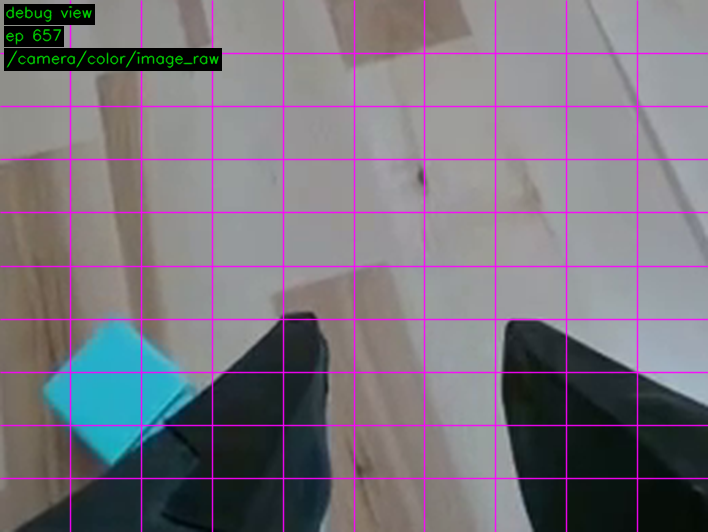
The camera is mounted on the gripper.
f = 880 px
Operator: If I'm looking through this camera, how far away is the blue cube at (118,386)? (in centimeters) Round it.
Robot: Depth: 23 centimetres.
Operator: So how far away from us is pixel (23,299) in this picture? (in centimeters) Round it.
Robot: Depth: 28 centimetres.
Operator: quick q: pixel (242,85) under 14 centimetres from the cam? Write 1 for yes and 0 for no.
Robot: 0
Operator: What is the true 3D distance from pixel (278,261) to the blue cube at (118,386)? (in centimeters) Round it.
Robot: Roughly 7 centimetres.
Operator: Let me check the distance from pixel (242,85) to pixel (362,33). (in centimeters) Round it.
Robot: Estimated: 5 centimetres.
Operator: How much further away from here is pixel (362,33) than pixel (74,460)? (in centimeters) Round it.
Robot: 5 centimetres, approximately.
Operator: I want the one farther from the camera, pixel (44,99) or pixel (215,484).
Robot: pixel (44,99)
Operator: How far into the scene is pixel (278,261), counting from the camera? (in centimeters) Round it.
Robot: That's 28 centimetres.
